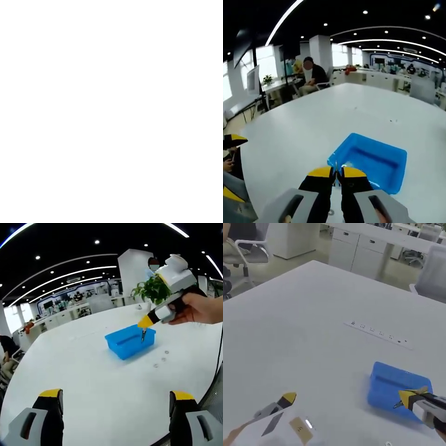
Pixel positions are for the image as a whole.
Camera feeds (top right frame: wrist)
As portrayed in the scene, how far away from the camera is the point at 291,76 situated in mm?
1569

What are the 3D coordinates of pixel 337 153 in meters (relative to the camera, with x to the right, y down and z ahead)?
(0.007, 0.100, 0.218)

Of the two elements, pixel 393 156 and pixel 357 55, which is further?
pixel 357 55

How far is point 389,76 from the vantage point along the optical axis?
219.1cm

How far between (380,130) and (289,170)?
346mm

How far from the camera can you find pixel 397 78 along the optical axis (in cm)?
205.1

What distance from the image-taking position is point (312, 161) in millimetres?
246

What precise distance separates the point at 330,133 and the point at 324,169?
0.880 feet

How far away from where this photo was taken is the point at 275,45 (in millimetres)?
2966

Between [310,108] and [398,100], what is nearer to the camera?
[310,108]

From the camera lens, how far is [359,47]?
549.5 centimetres

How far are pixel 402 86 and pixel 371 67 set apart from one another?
2.762m

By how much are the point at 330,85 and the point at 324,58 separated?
2.467 metres

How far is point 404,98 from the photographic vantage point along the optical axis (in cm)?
66.0

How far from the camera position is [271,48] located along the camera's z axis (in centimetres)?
288.3

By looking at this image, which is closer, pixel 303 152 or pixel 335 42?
pixel 303 152

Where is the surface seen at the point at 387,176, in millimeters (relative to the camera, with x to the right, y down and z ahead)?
(132, 159, 179)

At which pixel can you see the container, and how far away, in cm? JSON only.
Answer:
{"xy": [372, 160], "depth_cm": 23.1}
